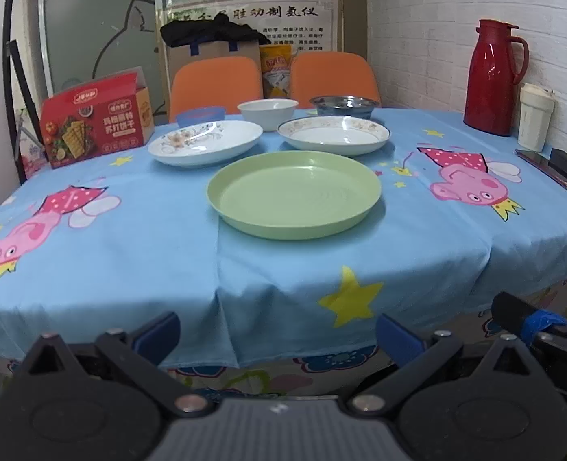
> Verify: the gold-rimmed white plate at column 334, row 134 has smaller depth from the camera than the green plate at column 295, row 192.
no
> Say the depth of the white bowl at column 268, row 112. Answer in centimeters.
50.0 centimetres
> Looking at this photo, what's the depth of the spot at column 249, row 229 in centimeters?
25.3 centimetres
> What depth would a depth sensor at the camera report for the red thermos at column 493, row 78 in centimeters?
51.4 centimetres
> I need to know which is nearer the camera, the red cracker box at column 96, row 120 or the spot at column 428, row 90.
the red cracker box at column 96, row 120
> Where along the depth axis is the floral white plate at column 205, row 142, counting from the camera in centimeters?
49.1 centimetres
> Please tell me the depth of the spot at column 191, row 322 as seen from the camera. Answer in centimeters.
20.8 centimetres
